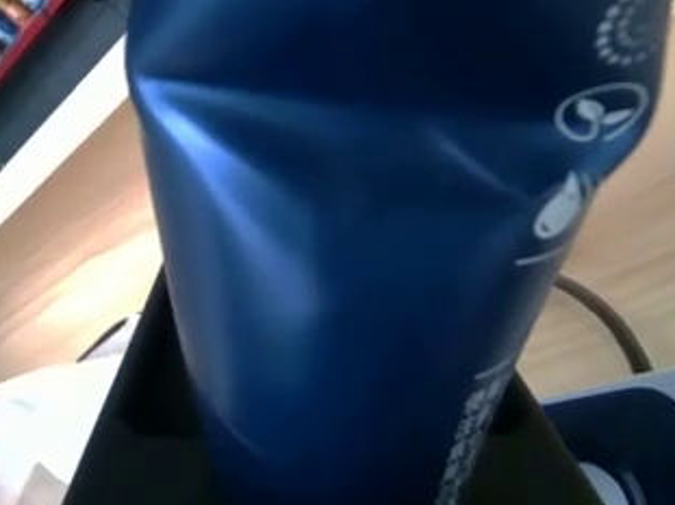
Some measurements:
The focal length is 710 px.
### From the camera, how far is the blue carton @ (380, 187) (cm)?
Approx. 5.2 cm

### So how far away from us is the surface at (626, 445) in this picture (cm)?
Approx. 13.6 cm

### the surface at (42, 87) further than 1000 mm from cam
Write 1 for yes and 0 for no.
1

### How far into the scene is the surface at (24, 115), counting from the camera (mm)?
Approx. 2311 mm

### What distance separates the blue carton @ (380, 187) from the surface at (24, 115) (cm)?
Approx. 253.6 cm

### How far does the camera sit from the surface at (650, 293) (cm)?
Approx. 25.5 cm

